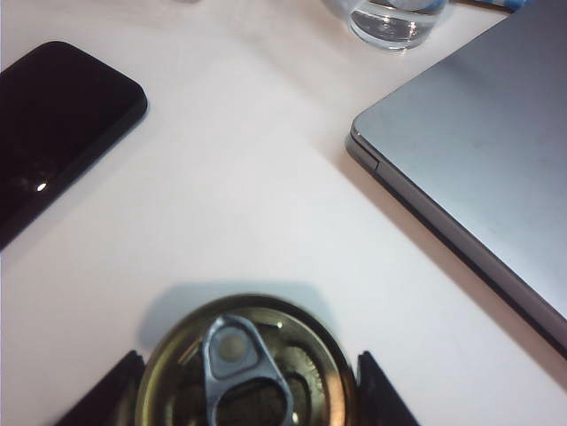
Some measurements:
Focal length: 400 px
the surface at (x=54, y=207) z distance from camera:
20.4cm
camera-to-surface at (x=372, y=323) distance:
18.4cm
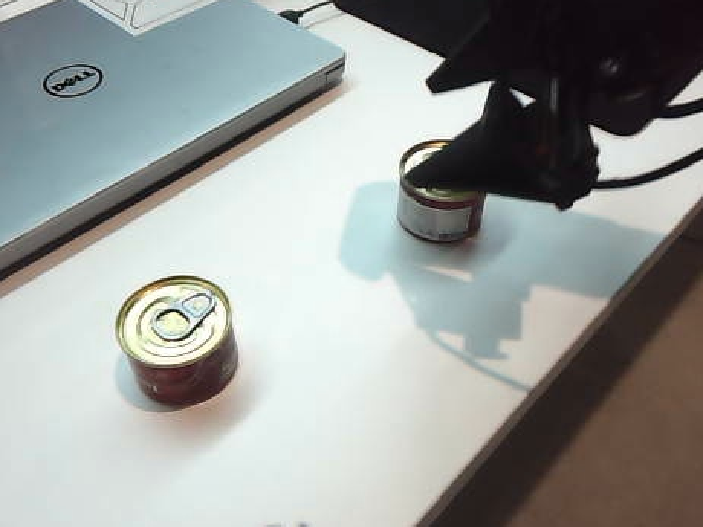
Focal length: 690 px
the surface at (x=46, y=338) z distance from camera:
36.8cm
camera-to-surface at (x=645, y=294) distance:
140.1cm
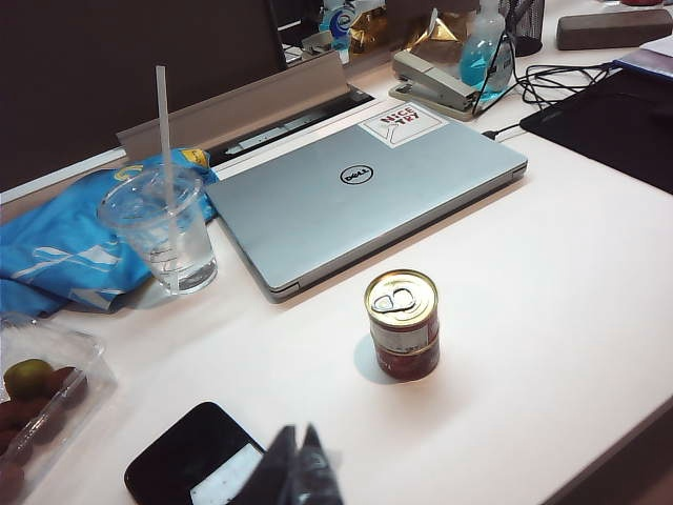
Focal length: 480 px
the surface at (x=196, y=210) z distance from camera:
45.0cm
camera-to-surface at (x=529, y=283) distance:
43.2cm
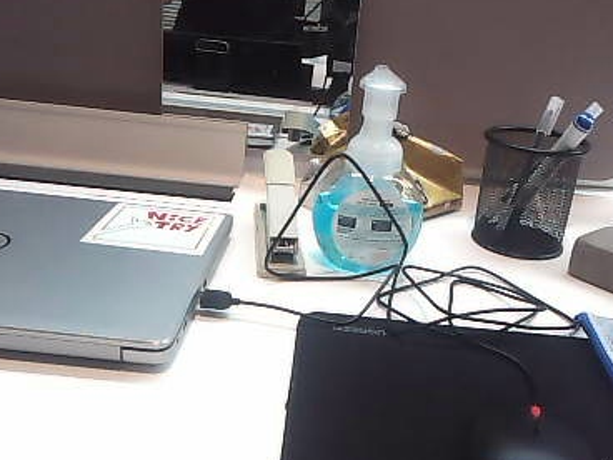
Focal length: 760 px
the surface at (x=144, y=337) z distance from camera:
44.1cm
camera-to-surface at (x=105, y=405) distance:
41.3cm
